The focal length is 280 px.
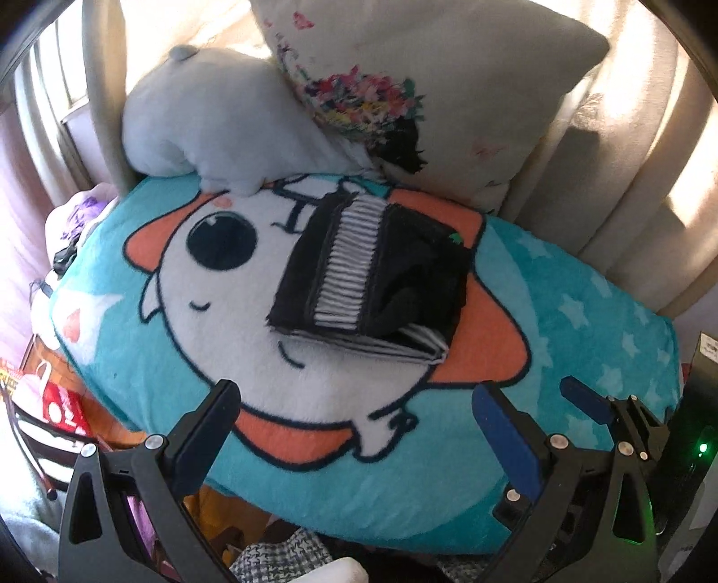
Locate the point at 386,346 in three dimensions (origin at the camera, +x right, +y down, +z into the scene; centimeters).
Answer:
(2.6, 4.0, 24.1)

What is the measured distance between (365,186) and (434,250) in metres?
0.17

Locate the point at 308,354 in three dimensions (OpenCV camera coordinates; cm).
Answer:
(-4.1, 4.7, 23.4)

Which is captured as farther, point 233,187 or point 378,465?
point 233,187

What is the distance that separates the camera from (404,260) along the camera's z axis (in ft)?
0.74

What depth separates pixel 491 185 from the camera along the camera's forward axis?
305 millimetres

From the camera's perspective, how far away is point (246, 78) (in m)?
0.23

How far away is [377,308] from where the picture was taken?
214 millimetres

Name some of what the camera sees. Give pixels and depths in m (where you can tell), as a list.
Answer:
- black pants (373, 274): 0.228 m
- red bag (59, 404)
- teal cartoon cushion (584, 314): 0.285 m
- green light (702, 449)
- grey plush toy (216, 126): 0.264 m
- floral pillow (426, 81): 0.183 m

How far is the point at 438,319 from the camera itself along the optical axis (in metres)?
0.23

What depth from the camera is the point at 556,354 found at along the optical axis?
25.4cm

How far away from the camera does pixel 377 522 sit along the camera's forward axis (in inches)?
6.66

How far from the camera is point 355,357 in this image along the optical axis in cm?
23.7

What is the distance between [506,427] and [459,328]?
0.19m

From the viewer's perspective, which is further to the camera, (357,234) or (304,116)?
(304,116)

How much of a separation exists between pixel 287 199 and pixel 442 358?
26.8 cm

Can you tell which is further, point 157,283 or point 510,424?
point 157,283

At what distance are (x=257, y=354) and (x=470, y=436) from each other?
20.2 centimetres
